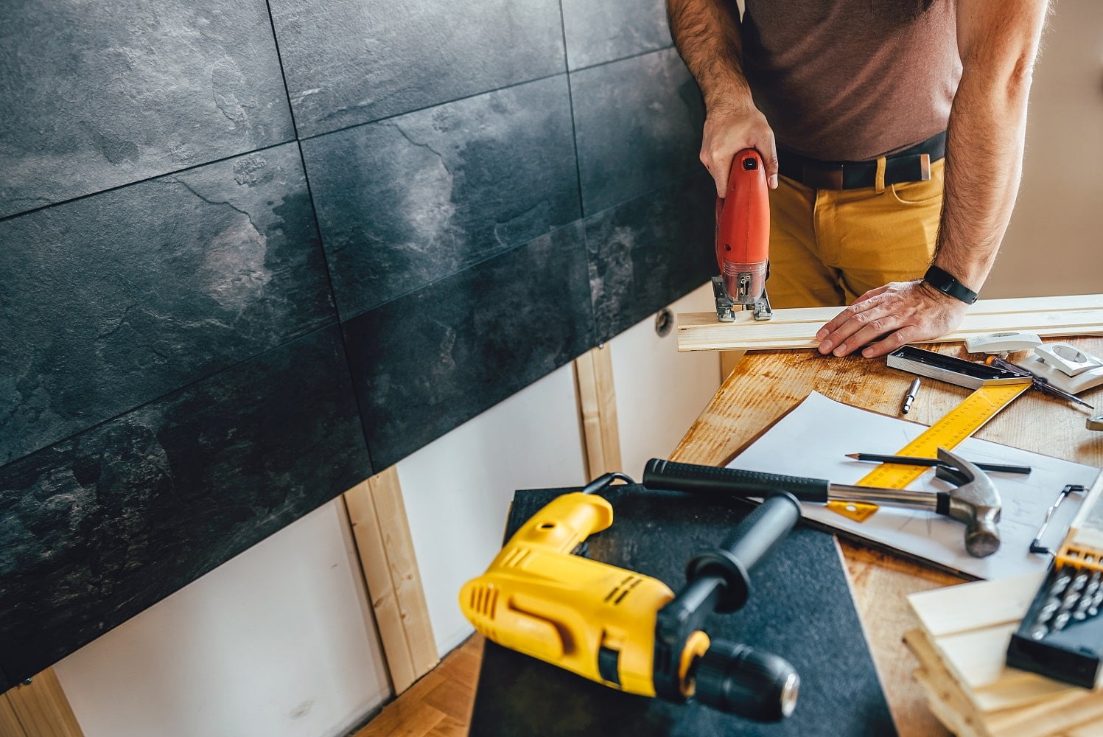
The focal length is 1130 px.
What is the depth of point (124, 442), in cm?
131.9
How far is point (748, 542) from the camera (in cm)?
92.5
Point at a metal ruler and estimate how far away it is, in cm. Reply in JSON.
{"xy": [931, 444], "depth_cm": 111.6}
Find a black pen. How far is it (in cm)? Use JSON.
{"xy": [932, 462], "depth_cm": 106.8}
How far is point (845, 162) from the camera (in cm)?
156.6
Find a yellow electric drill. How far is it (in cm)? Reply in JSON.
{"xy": [636, 609], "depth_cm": 84.1}
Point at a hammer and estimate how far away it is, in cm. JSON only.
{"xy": [951, 504], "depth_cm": 99.1}
